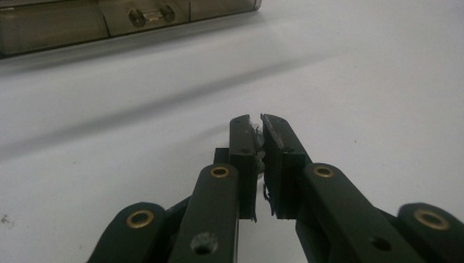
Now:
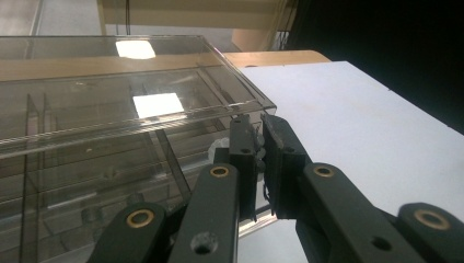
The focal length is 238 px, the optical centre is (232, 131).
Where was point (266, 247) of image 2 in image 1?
[281, 46]
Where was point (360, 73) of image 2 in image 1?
out of view
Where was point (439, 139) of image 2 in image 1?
out of view
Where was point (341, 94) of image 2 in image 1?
out of view
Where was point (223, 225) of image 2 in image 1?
on the gripper
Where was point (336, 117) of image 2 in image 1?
out of view
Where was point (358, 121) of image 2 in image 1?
out of view
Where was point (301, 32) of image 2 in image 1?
out of view
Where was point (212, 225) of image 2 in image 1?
on the gripper
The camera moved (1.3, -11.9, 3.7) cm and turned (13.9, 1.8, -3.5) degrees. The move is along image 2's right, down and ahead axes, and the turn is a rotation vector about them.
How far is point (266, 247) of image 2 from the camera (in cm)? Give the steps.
Same point in image 1: (281, 46)
Lens distortion: small
With the camera's turn undone = (281, 46) rotated by (-13.9, -1.8, 3.5) degrees = (274, 110)
Parallax in y = 110 - 247 = -137 px
Pixels from centre = 110 - 131 = -21 px
Depth = (focal length × move down - pixels from centre × move ahead) / parallax = (238 × (-11.9) - (-21) × 3.7) / (-137) = (-2832.2 - (-77.7)) / (-137) = -2754.5 / (-137) = 20.1 cm
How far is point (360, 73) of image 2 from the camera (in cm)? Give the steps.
Same point in image 1: out of view, so can't triangulate
Estimated depth ≈ 53.2 cm
